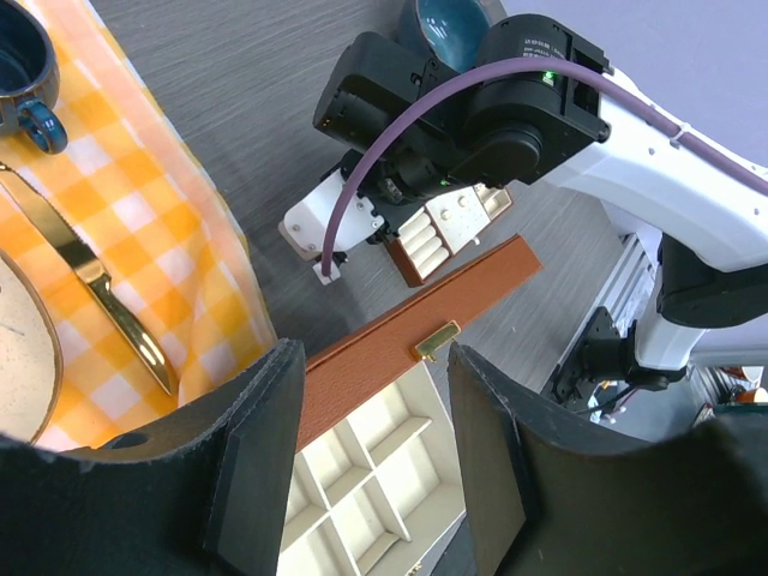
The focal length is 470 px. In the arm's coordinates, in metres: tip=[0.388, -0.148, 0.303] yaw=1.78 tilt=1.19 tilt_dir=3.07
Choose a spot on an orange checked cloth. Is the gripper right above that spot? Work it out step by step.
Orange checked cloth: pixel (126, 183)
Going straight down, the gripper lands at: (184, 377)
Gap right in the picture ≈ -0.055 m
Gap up in the picture ≈ 0.152 m
Picture right, in the arm's axes = (cos(yaw), sin(yaw)) = (cos(1.78), sin(1.78)) = (-0.208, 0.978)
Picture up, in the arm's axes = (-sin(yaw), cos(yaw)) = (-0.978, -0.208)
Move = gap right * picture right + gap up * picture up = -0.055 * (-0.208, 0.978) + 0.152 * (-0.978, -0.208) = (-0.137, -0.085) m
Target = tip + move = (0.388, -0.148) + (-0.137, -0.085) = (0.251, -0.233) m
Length of the move = sqrt((-0.137)^2 + (-0.085)^2) = 0.161 m
Lined up (within 0.02 m)? 0.161 >= 0.02, so no
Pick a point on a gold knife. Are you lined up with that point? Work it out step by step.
Gold knife: pixel (54, 228)
Going straight down, the gripper lands at: (184, 377)
Gap right in the picture ≈ -0.096 m
Gap up in the picture ≈ 0.105 m
Picture right, in the arm's axes = (cos(yaw), sin(yaw)) = (cos(1.78), sin(1.78)) = (-0.208, 0.978)
Picture up, in the arm's axes = (-sin(yaw), cos(yaw)) = (-0.978, -0.208)
Move = gap right * picture right + gap up * picture up = -0.096 * (-0.208, 0.978) + 0.105 * (-0.978, -0.208) = (-0.083, -0.116) m
Target = tip + move = (0.388, -0.148) + (-0.083, -0.116) = (0.305, -0.264) m
Length of the move = sqrt((-0.083)^2 + (-0.116)^2) = 0.143 m
Lined up (within 0.02 m)? 0.143 >= 0.02, so no
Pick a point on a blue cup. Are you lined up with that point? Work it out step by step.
Blue cup: pixel (28, 59)
Going straight down, the gripper lands at: (184, 377)
Gap right in the picture ≈ -0.126 m
Gap up in the picture ≈ 0.217 m
Picture right, in the arm's axes = (cos(yaw), sin(yaw)) = (cos(1.78), sin(1.78)) = (-0.208, 0.978)
Picture up, in the arm's axes = (-sin(yaw), cos(yaw)) = (-0.978, -0.208)
Move = gap right * picture right + gap up * picture up = -0.126 * (-0.208, 0.978) + 0.217 * (-0.978, -0.208) = (-0.186, -0.168) m
Target = tip + move = (0.388, -0.148) + (-0.186, -0.168) = (0.202, -0.316) m
Length of the move = sqrt((-0.186)^2 + (-0.168)^2) = 0.251 m
Lined up (within 0.02 m)? 0.251 >= 0.02, so no
